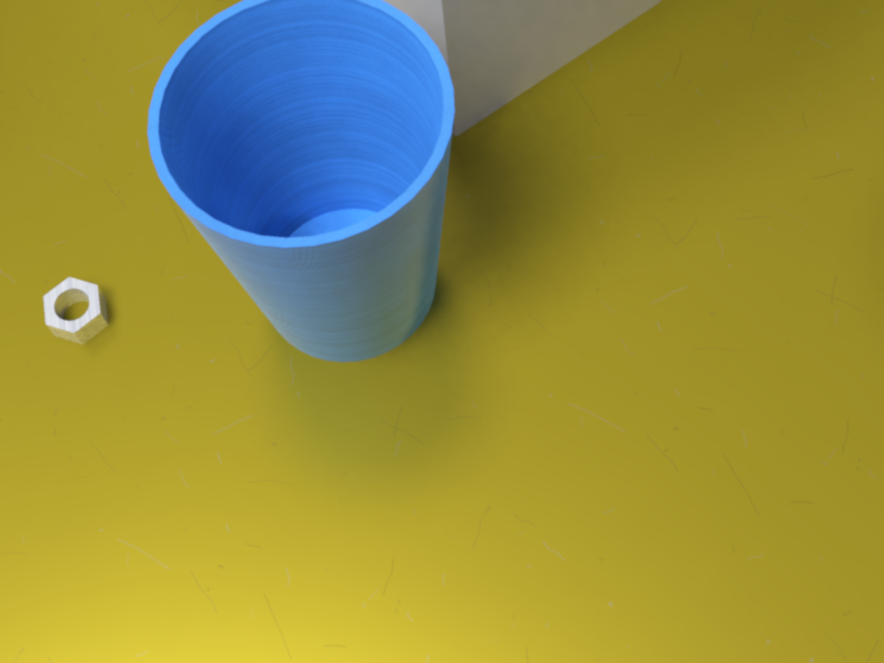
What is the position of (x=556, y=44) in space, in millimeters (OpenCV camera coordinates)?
(42, -105, 509)

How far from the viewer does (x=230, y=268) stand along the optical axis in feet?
1.385

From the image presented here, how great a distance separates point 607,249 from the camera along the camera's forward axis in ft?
1.611

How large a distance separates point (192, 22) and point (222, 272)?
4.42 inches

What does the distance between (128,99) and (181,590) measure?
0.194 metres

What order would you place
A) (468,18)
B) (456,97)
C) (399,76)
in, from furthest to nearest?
(456,97) → (468,18) → (399,76)

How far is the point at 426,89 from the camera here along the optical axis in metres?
0.414

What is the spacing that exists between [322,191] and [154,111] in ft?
0.333

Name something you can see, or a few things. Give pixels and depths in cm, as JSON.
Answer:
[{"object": "cup", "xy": [313, 163], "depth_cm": 47.6}]

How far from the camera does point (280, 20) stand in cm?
41.8

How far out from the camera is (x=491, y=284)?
488 millimetres

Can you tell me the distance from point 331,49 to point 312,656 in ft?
0.623

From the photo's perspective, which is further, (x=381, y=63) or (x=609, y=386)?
(x=609, y=386)

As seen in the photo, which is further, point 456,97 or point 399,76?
point 456,97

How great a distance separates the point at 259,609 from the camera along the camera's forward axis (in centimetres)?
44.6

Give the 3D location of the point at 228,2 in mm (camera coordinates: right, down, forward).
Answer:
(-84, -130, 548)

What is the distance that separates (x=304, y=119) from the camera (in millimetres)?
457

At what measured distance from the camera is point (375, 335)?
0.459 m
